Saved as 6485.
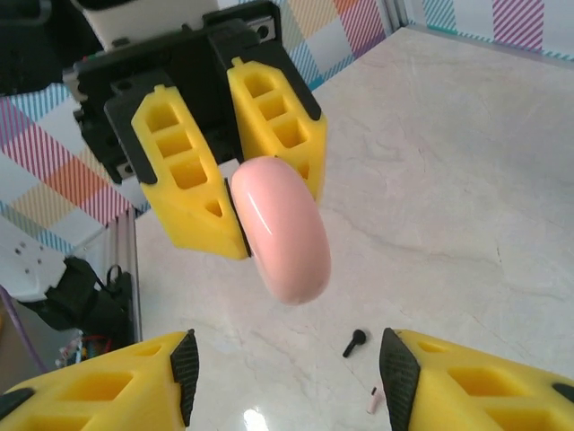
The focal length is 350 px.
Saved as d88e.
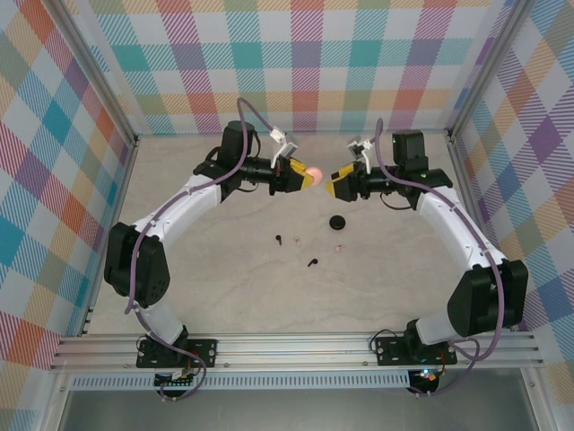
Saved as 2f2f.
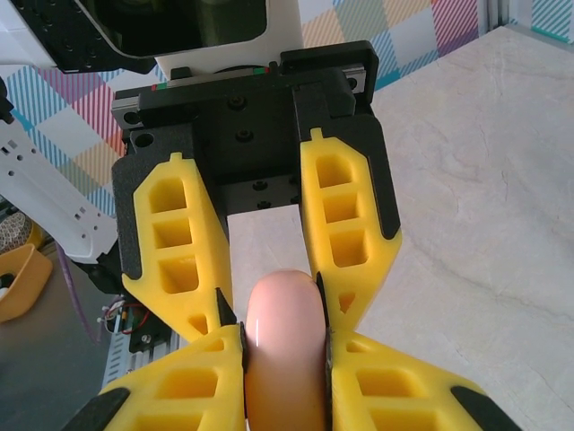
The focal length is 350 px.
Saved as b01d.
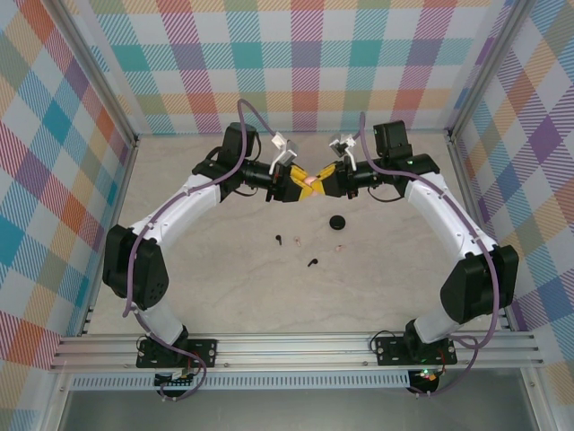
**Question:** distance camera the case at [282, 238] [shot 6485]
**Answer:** 9.3 centimetres.

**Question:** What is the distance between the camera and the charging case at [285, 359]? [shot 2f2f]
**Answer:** 7.7 centimetres.

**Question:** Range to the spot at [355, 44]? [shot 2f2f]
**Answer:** 12.8 centimetres.

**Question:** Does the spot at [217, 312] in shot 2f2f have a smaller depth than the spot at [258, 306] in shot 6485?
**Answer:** Yes.

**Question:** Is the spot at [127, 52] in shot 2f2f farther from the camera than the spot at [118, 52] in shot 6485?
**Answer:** No.

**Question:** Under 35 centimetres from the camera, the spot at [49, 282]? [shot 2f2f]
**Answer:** No.

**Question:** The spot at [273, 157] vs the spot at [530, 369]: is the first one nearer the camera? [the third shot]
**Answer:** Yes.

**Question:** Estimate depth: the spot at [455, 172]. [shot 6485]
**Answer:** 44.6 centimetres.

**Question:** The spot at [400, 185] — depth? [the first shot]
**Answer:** 47.5 centimetres.

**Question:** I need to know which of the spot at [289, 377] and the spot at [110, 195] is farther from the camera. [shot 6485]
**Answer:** The spot at [110, 195].

